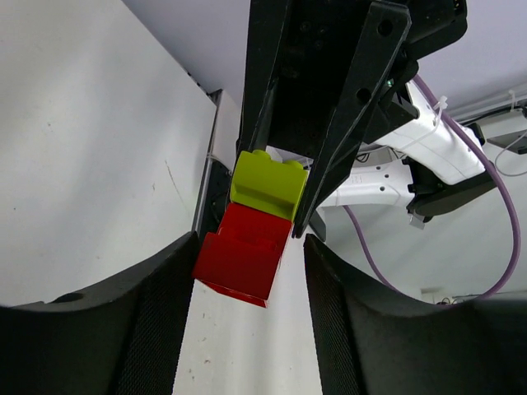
sideways alignment to the small red plastic brick at (242, 255): left: 0.002 metres
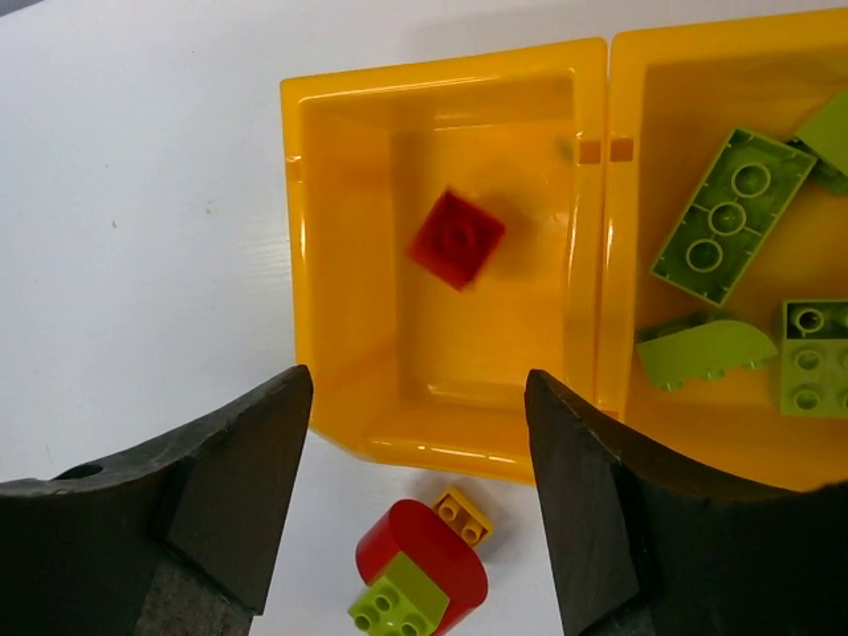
sideways alignment to the tray at (451, 437): right: 0.013 metres
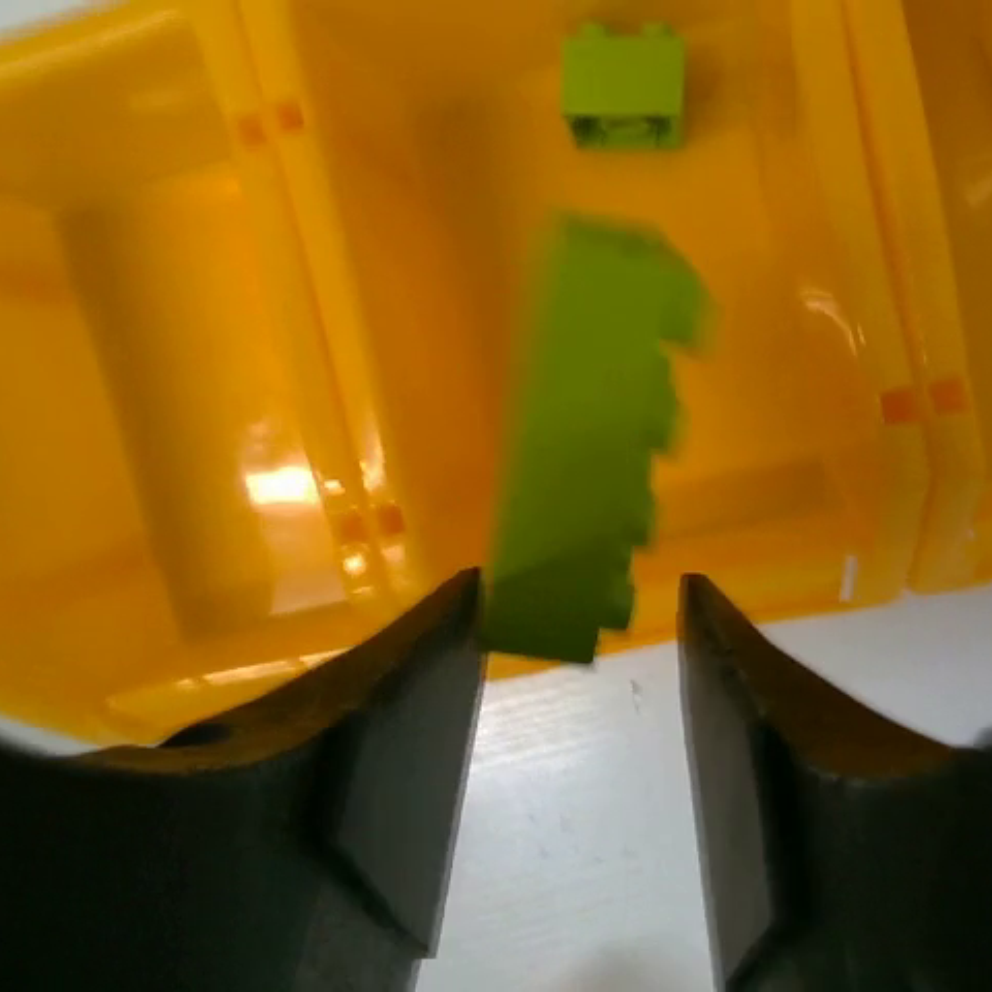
sideways alignment to the blurred lime brick at (590, 443): right: 0.002 metres
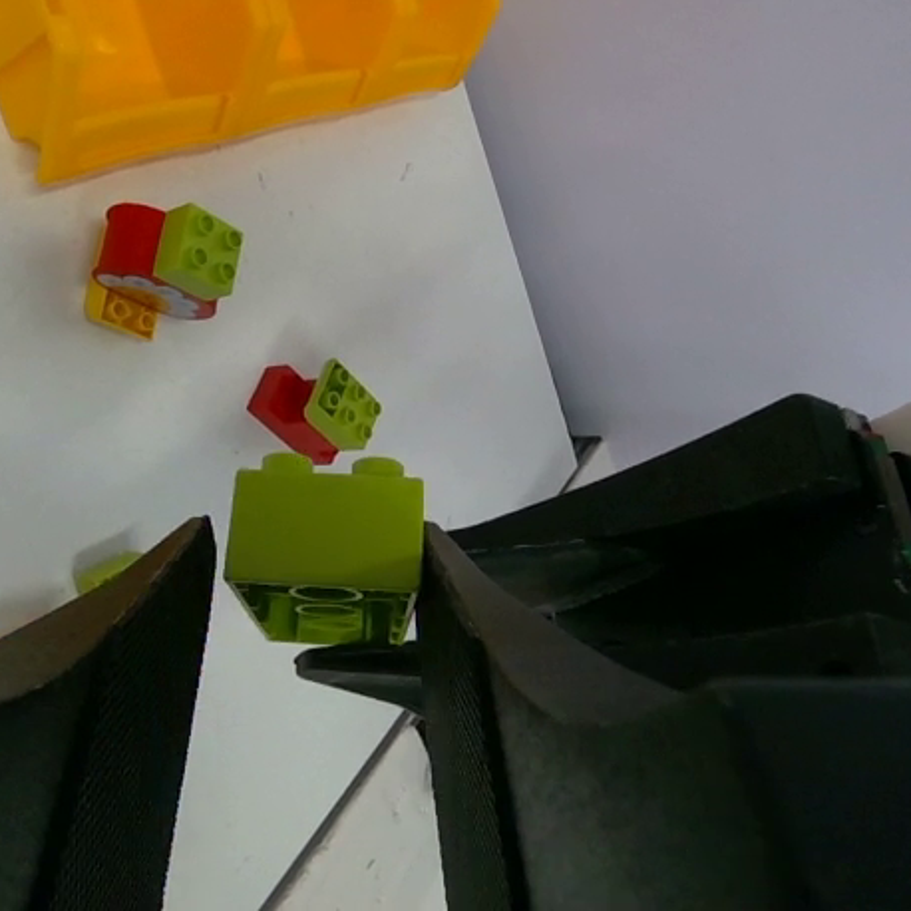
sideways alignment to the tray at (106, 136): left: 0.104 metres
